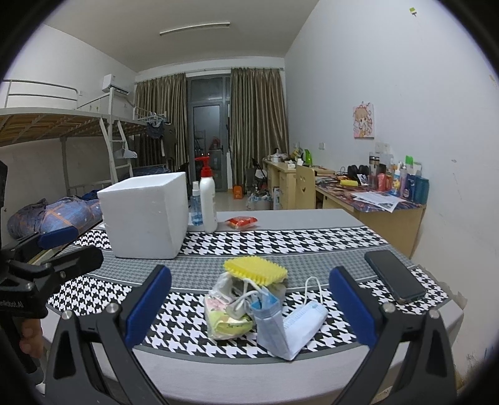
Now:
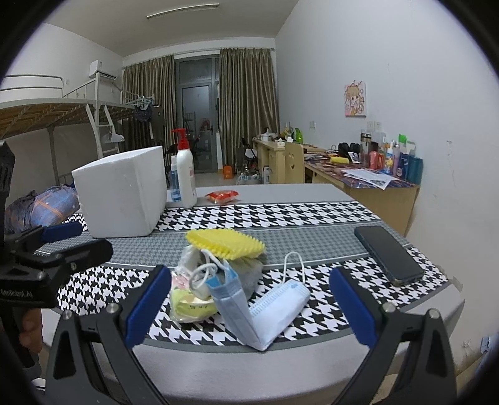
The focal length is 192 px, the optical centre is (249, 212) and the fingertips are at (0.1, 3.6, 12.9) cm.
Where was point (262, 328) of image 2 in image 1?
[289, 342]
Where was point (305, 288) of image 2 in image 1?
[324, 308]
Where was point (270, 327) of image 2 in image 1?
[296, 341]
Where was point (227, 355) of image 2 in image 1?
[259, 366]
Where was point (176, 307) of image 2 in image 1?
[216, 326]
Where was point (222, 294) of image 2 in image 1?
[265, 315]
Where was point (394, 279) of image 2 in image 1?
[399, 298]
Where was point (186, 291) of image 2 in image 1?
[222, 312]
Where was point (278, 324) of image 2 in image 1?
[302, 338]
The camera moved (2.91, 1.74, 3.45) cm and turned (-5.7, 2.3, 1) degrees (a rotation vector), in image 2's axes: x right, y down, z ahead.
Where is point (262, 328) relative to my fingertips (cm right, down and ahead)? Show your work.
In image 1: (289, 342)
Lens distortion: too large to triangulate
Estimated depth: about 16.4 cm
Right of the camera: about 1.3 cm
Down from the camera: about 11.5 cm
Offset = (right, down, depth) - fingertips = (1.3, 11.5, 16.4) - (0.1, 3.6, 12.9) = (1.2, 7.9, 3.5) cm
If I closed now, would that point be between the fingertips? no
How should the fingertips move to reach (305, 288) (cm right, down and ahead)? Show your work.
In image 1: (324, 308)
Lens distortion: too large to triangulate
Estimated depth: about 20.4 cm
Right of the camera: about 6.5 cm
Down from the camera: about 8.9 cm
Offset = (right, down, depth) - fingertips = (6.5, 8.9, 20.4) - (0.1, 3.6, 12.9) = (6.4, 5.3, 7.5) cm
If I closed now, would that point be between the fingertips? no
